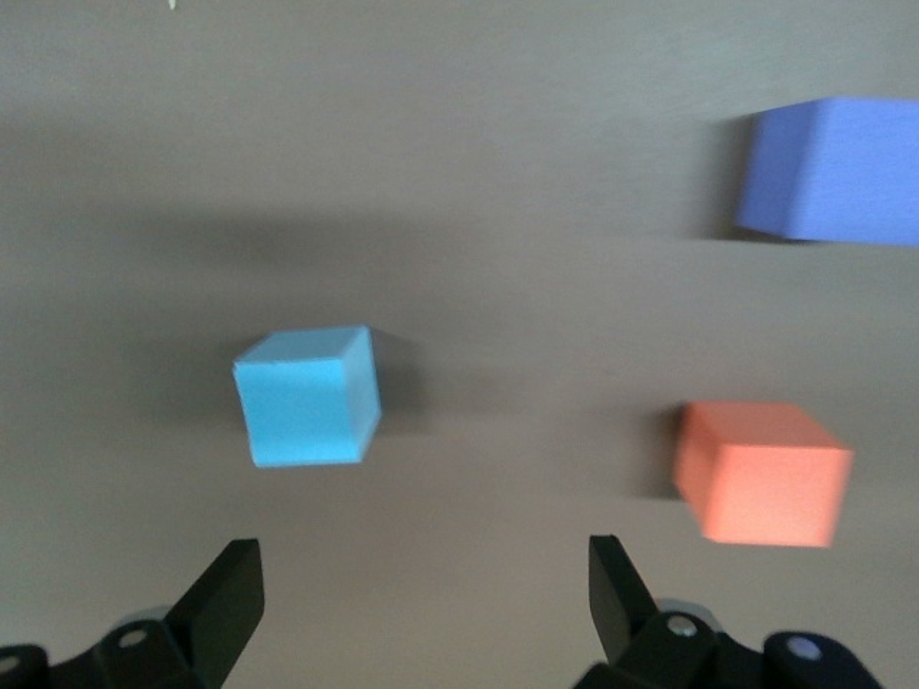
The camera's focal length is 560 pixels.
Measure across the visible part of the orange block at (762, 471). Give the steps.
True size ≈ 8.2 cm
Edges: (760, 545), (765, 404)
Size in the image = √((765 - 760)² + (545 - 404)²) = 141 px
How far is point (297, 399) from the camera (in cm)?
28.3
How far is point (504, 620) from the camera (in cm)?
39.8
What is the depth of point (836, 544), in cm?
36.7
